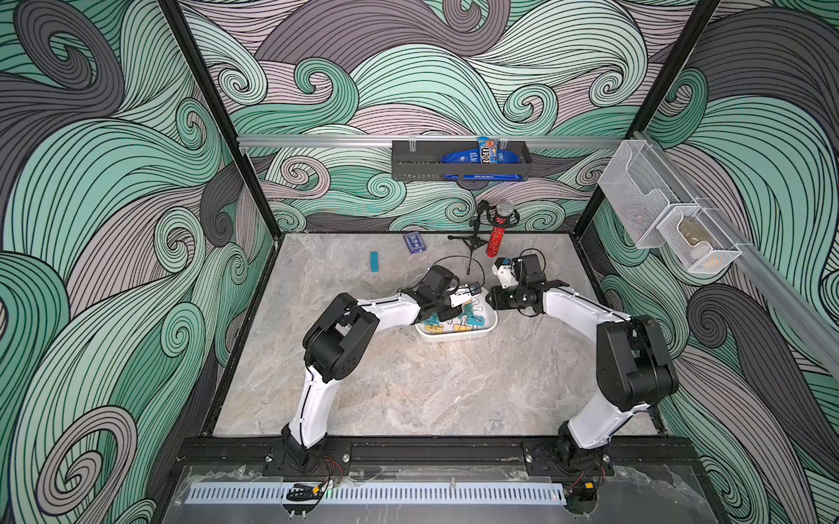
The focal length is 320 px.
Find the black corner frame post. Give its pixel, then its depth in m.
(695, 27), 0.742 m
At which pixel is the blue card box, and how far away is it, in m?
(415, 243), 1.180 m
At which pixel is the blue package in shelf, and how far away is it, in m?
(466, 156), 0.949 m
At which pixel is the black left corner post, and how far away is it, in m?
(172, 8), 0.714 m
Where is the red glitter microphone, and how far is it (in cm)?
(504, 210), 92.4 cm
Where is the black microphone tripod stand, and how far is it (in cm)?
(486, 214), 97.2 cm
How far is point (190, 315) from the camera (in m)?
0.80
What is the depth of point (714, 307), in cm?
71.3
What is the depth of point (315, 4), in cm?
74.1
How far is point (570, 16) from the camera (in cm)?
76.1
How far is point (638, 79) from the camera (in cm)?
85.0
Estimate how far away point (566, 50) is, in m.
0.81
